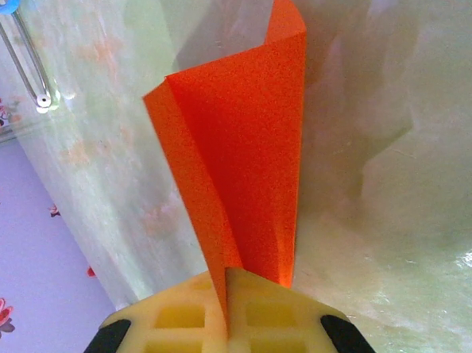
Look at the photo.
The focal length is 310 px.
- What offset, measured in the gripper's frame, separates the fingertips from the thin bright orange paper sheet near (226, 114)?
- right: 0.0 cm / up: 4.7 cm / forward: 2.0 cm
